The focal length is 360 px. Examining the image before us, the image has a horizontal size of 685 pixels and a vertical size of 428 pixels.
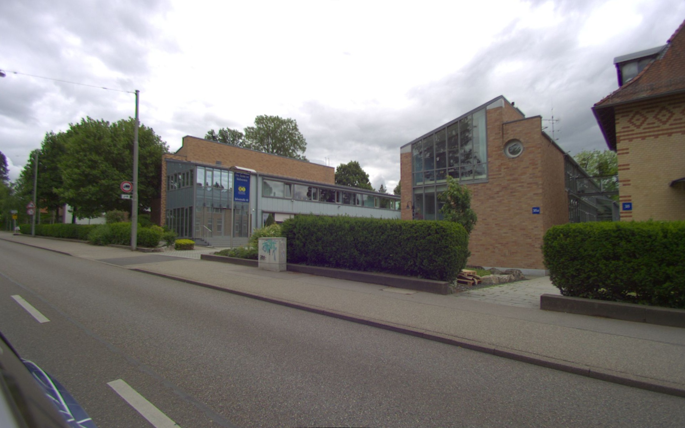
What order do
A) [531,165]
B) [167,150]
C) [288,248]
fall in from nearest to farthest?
[288,248] < [531,165] < [167,150]

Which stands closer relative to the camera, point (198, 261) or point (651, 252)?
point (651, 252)

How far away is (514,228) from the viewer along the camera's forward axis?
1690cm

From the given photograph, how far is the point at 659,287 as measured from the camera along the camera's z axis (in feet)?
20.2

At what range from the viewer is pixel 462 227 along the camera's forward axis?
8.77 metres

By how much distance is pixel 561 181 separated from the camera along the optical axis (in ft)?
65.6

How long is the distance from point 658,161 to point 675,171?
629 millimetres

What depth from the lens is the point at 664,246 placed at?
5873mm

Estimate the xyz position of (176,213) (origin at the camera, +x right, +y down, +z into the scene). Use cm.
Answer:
(-1337, 2, 2965)

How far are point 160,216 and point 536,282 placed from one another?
113ft

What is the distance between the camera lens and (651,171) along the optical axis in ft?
45.3

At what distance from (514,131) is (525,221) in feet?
13.9

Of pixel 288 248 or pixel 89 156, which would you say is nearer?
pixel 288 248

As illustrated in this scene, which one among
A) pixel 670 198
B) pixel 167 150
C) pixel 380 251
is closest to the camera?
pixel 380 251

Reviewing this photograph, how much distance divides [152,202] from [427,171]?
29.6 m

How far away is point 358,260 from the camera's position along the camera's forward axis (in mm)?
10313

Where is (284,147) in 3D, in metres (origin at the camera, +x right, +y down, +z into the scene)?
(-9.10, -10.92, 61.48)

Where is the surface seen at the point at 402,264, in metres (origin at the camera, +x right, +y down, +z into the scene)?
(1.74, 1.34, 9.43)

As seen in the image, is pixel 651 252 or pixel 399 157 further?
pixel 399 157

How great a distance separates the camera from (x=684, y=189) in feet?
43.2

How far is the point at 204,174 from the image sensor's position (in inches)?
1124

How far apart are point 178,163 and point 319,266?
2324cm

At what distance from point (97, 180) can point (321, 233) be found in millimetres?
32627
